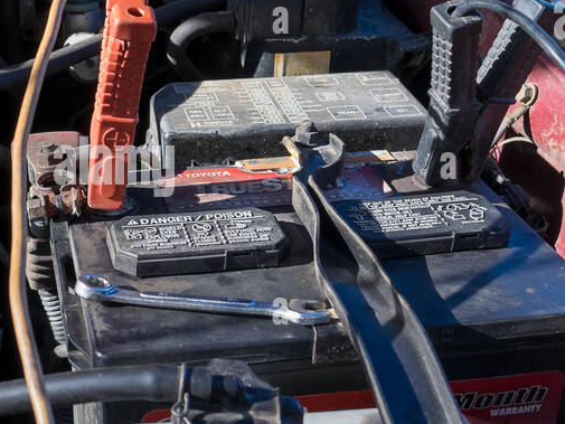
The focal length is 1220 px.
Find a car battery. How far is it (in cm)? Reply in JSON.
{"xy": [269, 260], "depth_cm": 57.1}
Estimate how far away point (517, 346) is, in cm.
54.8
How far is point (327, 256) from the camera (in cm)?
56.1
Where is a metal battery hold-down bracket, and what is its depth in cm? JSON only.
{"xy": [398, 366], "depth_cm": 51.0}
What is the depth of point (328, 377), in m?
0.555
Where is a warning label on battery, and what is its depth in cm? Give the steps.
Pixel: (195, 241)
Edges: (110, 246), (284, 236)
Apparent size = √((284 - 110)² + (246 - 236)²) = 174 px
Real size ≈ 8.2 cm
Distance = focal length × real size / apparent size = 1220 × 8.2 / 174 = 57.5 cm
